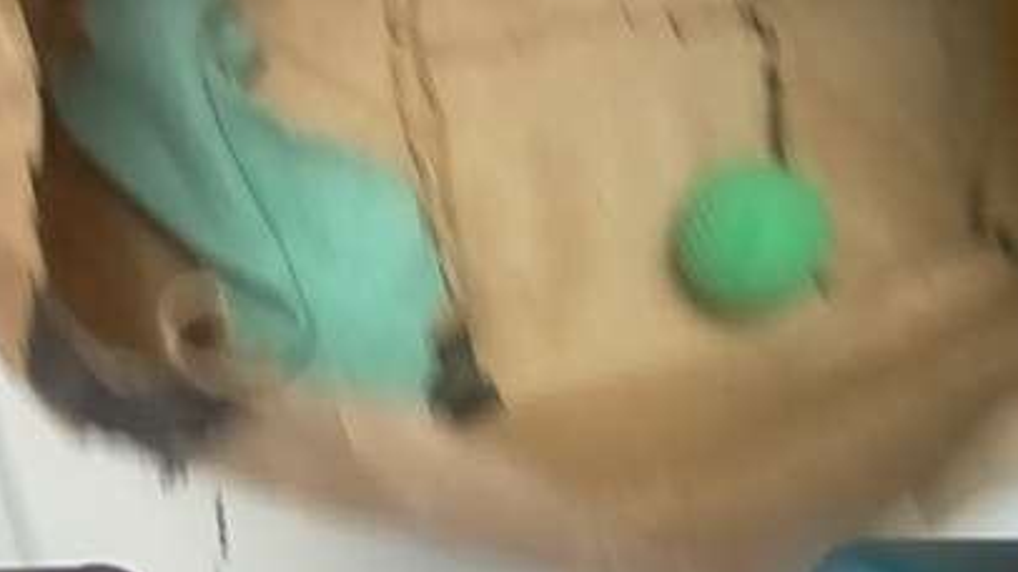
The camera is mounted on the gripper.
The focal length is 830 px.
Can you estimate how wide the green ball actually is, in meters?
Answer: 0.043 metres
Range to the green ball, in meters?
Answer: 0.231 metres
